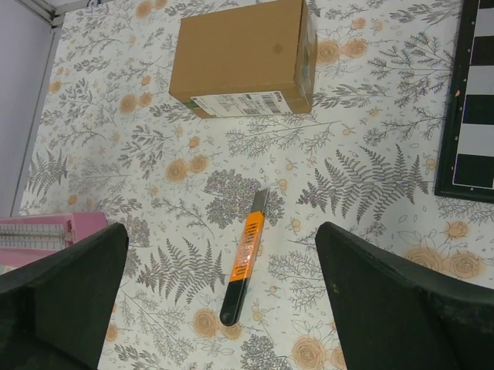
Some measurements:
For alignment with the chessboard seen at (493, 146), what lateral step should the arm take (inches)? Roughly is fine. Right by 12in.
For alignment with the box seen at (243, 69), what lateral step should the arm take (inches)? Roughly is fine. Right by 1in.
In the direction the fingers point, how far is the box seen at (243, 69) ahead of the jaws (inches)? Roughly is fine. 12in.
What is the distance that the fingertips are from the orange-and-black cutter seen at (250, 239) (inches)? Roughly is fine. 12in.
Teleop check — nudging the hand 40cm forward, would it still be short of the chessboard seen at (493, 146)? No.
